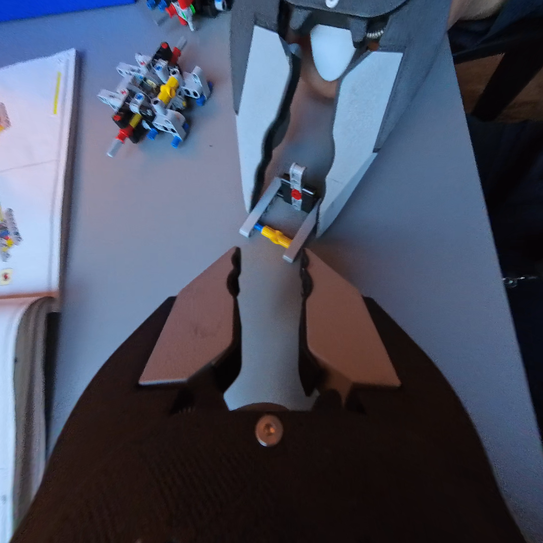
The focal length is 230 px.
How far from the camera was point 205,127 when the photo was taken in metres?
0.206

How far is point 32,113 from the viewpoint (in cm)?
22.8

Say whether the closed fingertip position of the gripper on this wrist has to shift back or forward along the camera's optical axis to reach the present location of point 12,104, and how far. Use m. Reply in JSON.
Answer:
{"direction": "forward", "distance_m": 0.082}

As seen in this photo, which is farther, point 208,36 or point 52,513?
point 208,36

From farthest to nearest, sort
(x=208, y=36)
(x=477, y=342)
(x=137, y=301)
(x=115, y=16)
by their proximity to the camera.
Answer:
(x=115, y=16), (x=208, y=36), (x=137, y=301), (x=477, y=342)

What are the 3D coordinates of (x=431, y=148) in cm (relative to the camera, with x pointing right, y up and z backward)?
(12.4, 9.5, -17.7)

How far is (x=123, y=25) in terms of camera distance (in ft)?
0.802

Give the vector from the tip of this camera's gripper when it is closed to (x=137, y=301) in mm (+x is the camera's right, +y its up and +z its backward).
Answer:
(-106, -39, -28)

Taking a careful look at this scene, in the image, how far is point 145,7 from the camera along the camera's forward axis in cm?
24.6

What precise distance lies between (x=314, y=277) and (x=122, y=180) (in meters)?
0.203

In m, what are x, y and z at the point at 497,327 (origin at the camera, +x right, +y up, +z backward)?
(0.146, -0.036, -0.147)

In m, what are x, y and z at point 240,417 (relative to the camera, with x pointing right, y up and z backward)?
(-0.007, -0.033, -0.052)

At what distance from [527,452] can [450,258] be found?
0.120 m

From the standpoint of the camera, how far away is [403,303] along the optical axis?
6.18 inches

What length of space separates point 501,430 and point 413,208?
149mm

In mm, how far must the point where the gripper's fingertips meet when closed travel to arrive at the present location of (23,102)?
309

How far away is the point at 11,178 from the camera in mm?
214

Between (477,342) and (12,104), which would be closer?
(477,342)

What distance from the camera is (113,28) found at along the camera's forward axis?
0.804ft

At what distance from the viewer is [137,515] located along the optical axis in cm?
3.9

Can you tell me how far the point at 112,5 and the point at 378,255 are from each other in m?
0.386

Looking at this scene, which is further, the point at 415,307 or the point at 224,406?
the point at 415,307

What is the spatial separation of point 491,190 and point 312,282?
24.6cm

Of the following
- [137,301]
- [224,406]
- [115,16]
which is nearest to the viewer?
[224,406]

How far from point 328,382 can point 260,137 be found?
0.453 ft

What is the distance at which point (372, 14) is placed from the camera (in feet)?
0.322

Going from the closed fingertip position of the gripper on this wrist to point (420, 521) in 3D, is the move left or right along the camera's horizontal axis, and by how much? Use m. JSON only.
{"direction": "right", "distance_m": 0.026}
